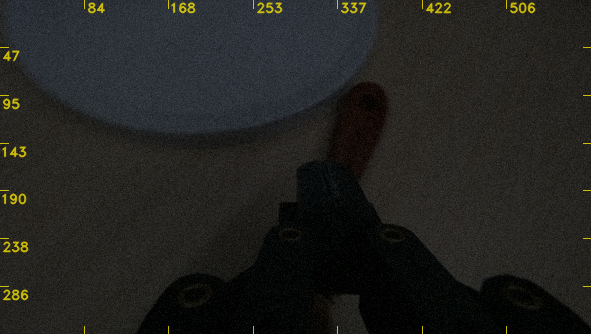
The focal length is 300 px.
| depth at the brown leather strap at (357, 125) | 6 inches |
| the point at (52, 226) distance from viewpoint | 5 inches |
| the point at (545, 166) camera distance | 6 inches |
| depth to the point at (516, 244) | 6 inches |
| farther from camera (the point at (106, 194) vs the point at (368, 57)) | The point at (368, 57) |
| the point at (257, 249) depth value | 5 inches |
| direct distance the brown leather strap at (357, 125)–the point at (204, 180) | 3 inches |
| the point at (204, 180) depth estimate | 5 inches |
